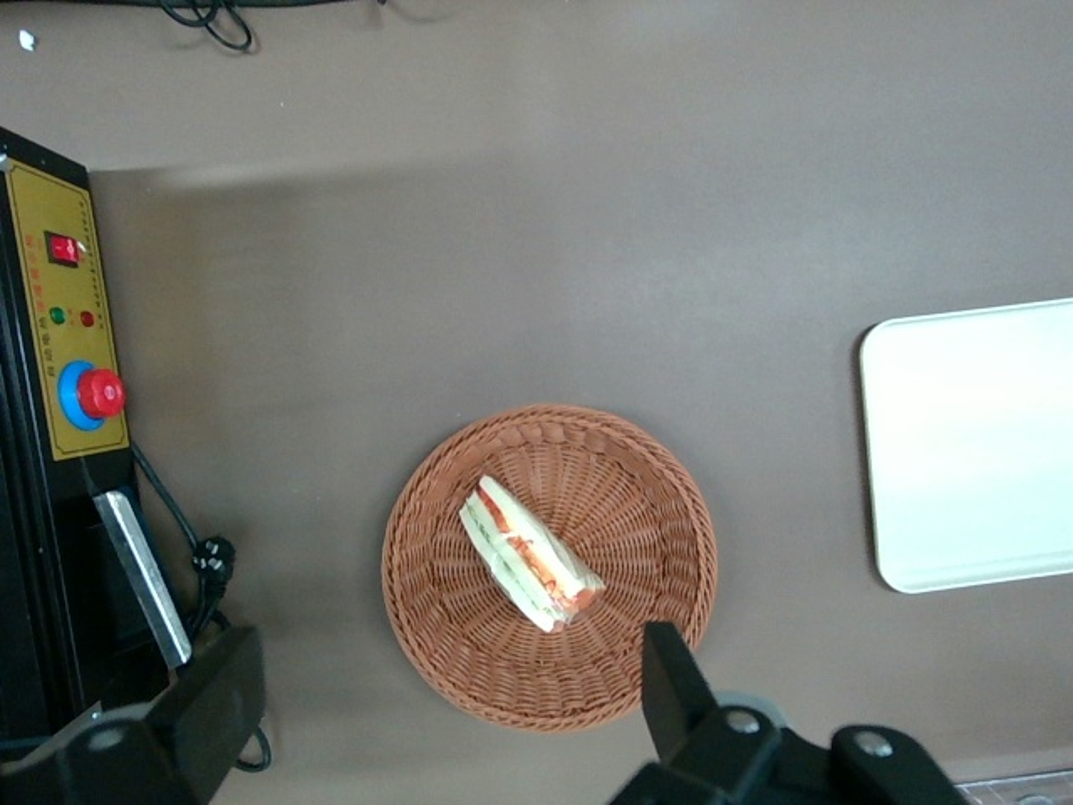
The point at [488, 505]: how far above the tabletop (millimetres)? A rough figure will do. 47
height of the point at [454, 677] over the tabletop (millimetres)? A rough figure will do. 42
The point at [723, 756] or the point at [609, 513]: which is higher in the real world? point at [723, 756]
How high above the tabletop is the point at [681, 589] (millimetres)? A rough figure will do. 30
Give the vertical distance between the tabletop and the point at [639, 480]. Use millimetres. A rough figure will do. 16
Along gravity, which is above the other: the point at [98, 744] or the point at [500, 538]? point at [98, 744]
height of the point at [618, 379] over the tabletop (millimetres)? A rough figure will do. 0
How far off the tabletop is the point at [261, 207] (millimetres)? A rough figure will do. 0
